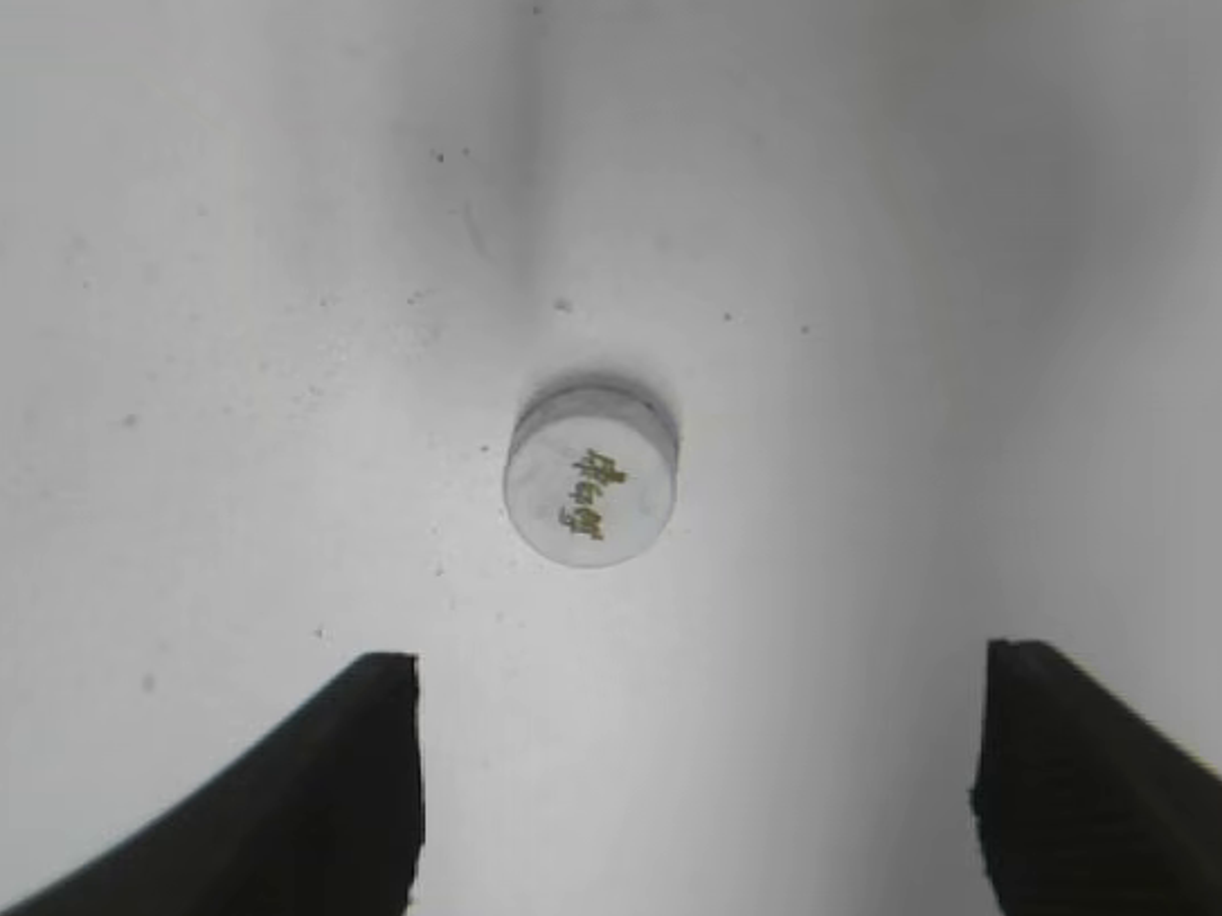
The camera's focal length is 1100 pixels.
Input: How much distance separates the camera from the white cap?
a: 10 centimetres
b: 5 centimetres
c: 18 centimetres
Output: c
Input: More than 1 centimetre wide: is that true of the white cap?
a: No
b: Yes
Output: b
